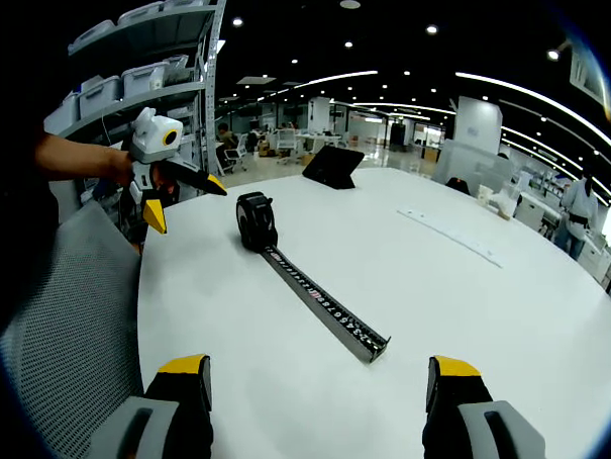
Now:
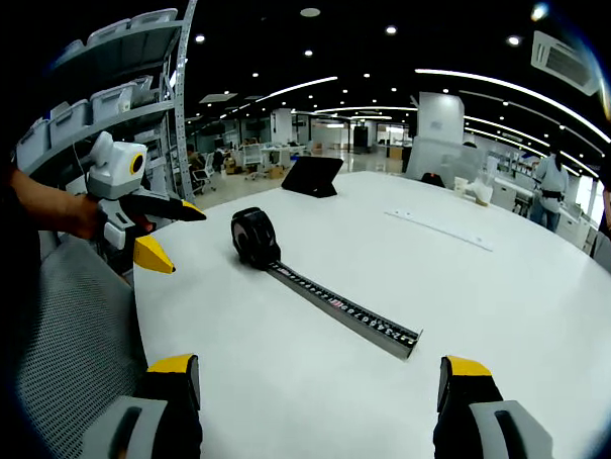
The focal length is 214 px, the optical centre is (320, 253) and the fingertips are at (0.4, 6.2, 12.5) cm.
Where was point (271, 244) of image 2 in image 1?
[269, 228]
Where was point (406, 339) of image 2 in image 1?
[372, 343]
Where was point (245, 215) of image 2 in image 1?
[247, 199]
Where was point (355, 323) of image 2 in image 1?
[328, 317]
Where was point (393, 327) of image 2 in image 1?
[363, 327]
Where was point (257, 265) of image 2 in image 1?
[252, 247]
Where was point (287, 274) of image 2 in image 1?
[278, 259]
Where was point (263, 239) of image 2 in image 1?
[260, 222]
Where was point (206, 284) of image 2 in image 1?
[204, 259]
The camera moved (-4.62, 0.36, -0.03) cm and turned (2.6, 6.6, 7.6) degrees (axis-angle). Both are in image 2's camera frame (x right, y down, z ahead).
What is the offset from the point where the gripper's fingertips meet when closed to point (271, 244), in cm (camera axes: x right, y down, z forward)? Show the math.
In image 1: (269, 228)
Lens distortion: small
Corrected for the turn = (269, 228) rotated by (-2.6, -6.6, -7.6) degrees = (240, 246)
Shift in x = 240 - 271 = -31 px
Pixels from centre = 240 - 320 = -80 px
Depth = (focal length * move right - pixels from centre * move ahead) / shift = (214 * (-4.62) - (-80) * (-0.03)) / (-31) = (-988.68 - 2.4) / (-31) = -991.08 / (-31) = 32.0 cm
Right of the camera ~ -7.5 cm
Down from the camera ~ -1.4 cm
From the fingertips = (right, down, depth) - fingertips = (-7.5, -1.4, 32.0) - (0.4, 6.2, 12.5) = (-7.9, -7.6, 19.5) cm
Would closing now pinch that exact spot? no
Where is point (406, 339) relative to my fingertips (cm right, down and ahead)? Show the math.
In image 1: (372, 343)
Lens distortion: too large to triangulate
Depth ~ 19.1 cm
Right of the camera ~ 8.7 cm
Down from the camera ~ 8.7 cm
From the fingertips = (right, down, depth) - fingertips = (8.7, 8.7, 19.1) - (0.4, 6.2, 12.5) = (8.3, 2.5, 6.6) cm
Would closing now pinch that exact spot? no
